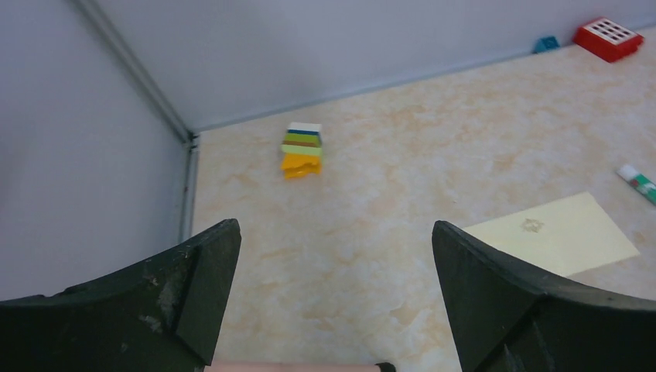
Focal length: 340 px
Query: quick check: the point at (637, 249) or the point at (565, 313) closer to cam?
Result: the point at (565, 313)
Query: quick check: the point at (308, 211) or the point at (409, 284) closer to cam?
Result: the point at (409, 284)
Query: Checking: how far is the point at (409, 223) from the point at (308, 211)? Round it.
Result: roughly 17cm
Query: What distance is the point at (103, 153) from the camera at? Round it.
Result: roughly 48cm
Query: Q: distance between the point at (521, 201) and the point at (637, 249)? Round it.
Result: roughly 16cm
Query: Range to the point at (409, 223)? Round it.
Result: roughly 54cm
